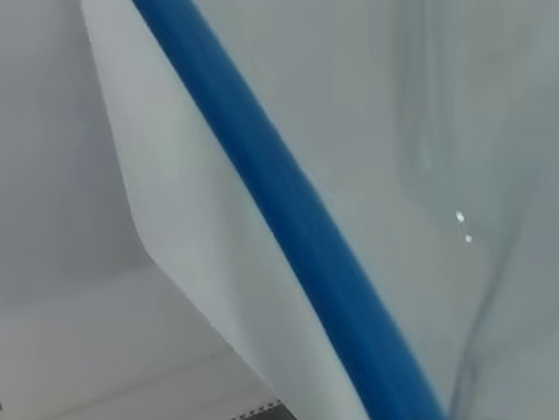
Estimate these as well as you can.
Tell me the distance from the camera to the surface at x=32, y=34. Answer in m. Format: JSON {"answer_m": 0.861}
Tell me the distance from the camera to the surface at x=26, y=26. Answer in m. Format: JSON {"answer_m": 0.854}
Tell me the distance from the camera to the surface at x=74, y=82. Answer in m. Format: JSON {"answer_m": 0.897}
Tell me the distance from the camera to the surface at x=42, y=109. Answer in m. Format: JSON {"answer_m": 0.903}
